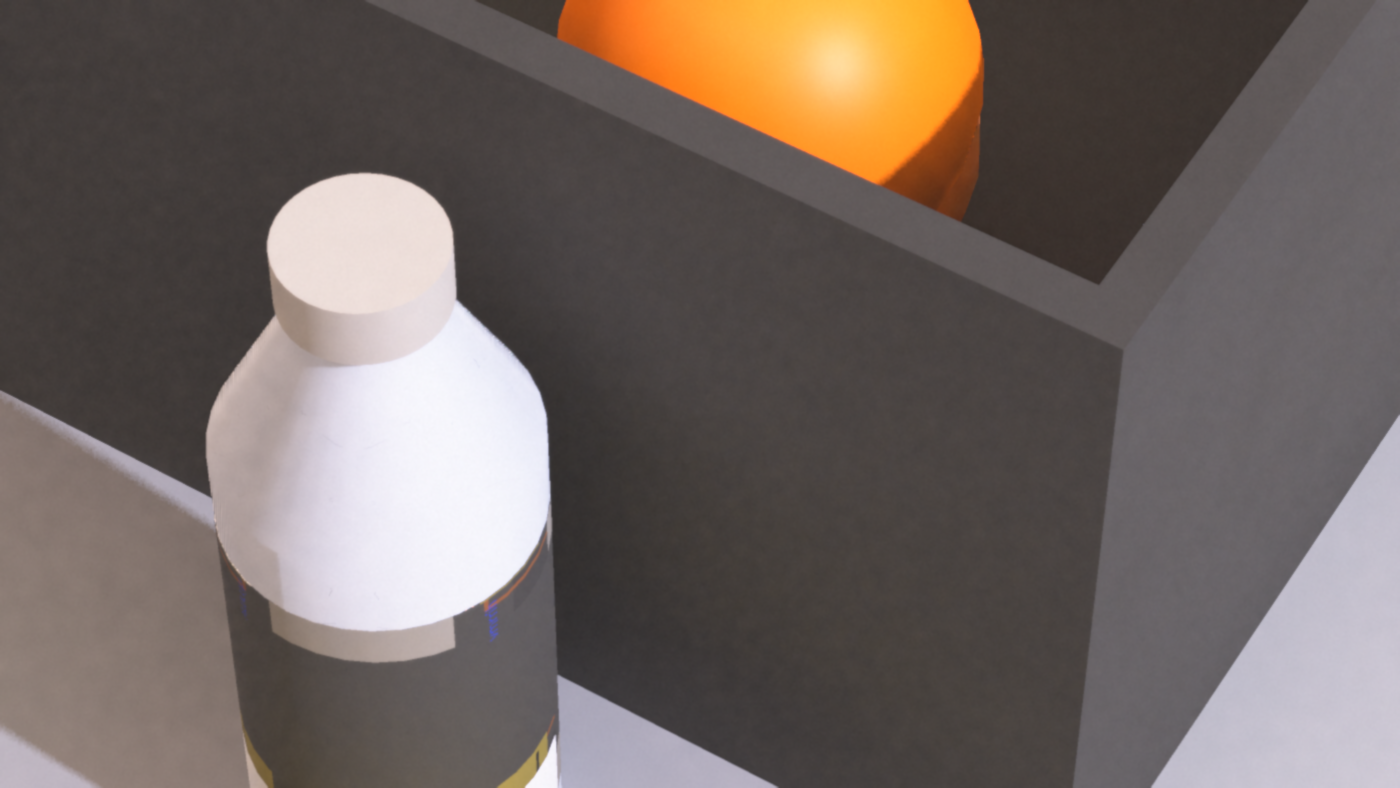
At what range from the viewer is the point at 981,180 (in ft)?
3.163

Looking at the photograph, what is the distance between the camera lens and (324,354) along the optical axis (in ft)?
2.424

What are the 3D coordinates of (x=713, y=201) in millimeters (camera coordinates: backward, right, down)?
(-751, 2, -32)

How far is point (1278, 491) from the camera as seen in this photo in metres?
0.860

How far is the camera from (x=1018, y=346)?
0.733 meters

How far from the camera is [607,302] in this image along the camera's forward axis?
78.9 cm

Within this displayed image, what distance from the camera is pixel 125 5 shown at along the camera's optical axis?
807 millimetres

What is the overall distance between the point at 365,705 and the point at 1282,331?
0.174m

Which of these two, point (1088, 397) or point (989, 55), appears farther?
point (989, 55)

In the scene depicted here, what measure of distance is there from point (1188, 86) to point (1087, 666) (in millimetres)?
229

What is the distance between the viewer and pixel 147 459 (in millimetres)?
918

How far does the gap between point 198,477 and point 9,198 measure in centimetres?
7.2

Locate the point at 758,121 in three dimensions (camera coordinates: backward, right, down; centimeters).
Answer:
(-80.5, 1.0, -4.8)

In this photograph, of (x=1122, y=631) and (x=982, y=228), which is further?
(x=982, y=228)

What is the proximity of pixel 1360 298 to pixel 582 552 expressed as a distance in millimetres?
153

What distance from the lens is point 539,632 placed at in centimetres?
80.3

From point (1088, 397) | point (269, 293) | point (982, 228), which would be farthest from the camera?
point (982, 228)
